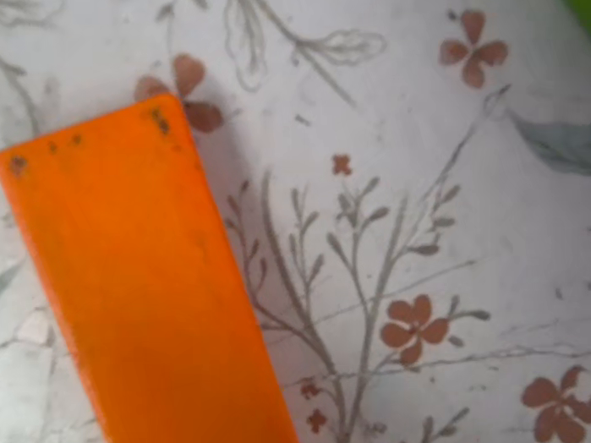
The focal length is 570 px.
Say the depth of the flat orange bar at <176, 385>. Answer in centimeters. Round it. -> 9 centimeters
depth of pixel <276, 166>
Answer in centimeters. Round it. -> 10 centimeters
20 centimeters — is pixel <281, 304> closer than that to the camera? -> yes
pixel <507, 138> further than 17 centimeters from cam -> no
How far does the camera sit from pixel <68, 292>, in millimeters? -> 86 millimeters
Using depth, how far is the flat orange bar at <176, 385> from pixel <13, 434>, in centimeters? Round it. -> 4 centimeters
